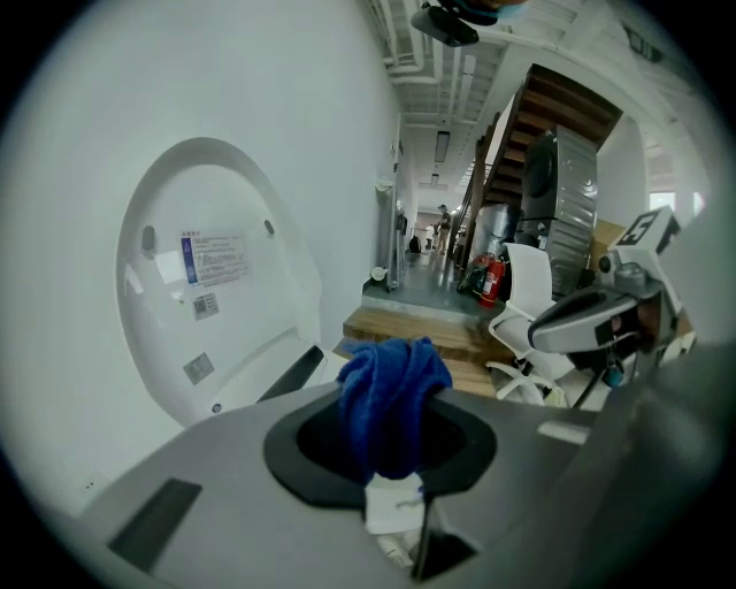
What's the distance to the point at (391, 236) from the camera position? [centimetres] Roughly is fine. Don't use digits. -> One hundred forty-four centimetres
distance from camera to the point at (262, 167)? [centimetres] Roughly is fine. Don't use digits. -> Thirty-nine centimetres
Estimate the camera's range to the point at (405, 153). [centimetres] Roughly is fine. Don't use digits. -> Two hundred twenty-six centimetres
